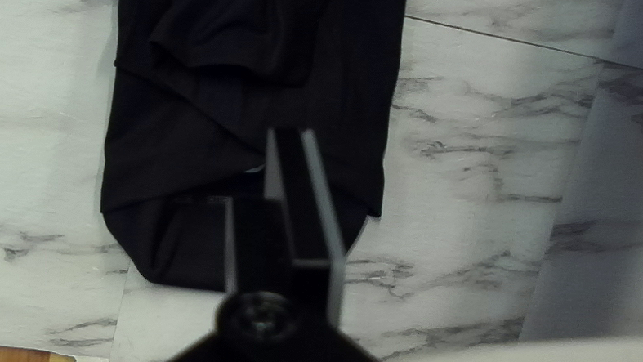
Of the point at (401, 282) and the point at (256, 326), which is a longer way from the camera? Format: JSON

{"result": "point at (401, 282)"}

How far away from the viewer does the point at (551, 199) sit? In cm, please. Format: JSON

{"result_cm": 66.8}

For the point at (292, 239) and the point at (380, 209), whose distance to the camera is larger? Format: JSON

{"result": "point at (380, 209)"}

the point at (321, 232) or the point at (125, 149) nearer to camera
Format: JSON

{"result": "point at (321, 232)"}

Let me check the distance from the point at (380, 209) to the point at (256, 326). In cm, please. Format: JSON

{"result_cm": 52.0}

